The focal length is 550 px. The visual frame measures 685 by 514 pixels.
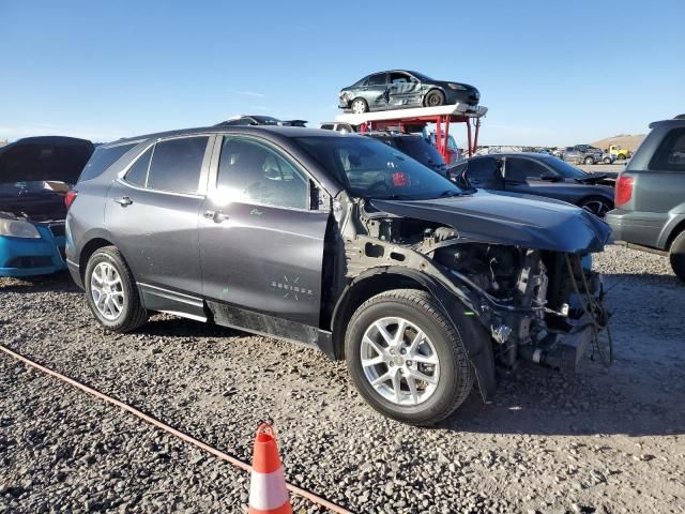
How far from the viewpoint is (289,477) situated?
2686mm

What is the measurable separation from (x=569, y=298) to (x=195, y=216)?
2639 mm

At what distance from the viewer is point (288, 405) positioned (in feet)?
11.3

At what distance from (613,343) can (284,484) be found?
3.39 metres

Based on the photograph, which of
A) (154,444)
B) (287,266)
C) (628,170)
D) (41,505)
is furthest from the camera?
(628,170)

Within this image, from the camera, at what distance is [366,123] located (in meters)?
16.0

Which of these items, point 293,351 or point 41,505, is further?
point 293,351

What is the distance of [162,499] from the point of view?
2.52 m

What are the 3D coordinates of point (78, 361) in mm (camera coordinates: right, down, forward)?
(-2014, 797, 4168)

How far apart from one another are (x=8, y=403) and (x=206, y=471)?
1638 mm

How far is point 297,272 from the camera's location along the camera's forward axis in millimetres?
3488

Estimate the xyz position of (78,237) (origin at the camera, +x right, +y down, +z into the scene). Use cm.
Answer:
(-237, -18, 490)

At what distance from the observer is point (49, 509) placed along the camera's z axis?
8.08ft

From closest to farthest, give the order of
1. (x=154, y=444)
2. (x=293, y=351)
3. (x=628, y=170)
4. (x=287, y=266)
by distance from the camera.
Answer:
(x=154, y=444) → (x=287, y=266) → (x=293, y=351) → (x=628, y=170)

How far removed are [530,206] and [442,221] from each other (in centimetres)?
81

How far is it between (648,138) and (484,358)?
182 inches

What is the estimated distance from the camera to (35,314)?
5.43 meters

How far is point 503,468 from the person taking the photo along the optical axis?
2760 millimetres

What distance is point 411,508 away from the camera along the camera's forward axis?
245 centimetres

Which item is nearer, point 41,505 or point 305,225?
point 41,505

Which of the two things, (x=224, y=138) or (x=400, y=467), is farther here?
(x=224, y=138)

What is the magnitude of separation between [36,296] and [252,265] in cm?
374

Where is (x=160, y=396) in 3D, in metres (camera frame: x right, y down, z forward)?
(-1.19, 0.91, 3.57)
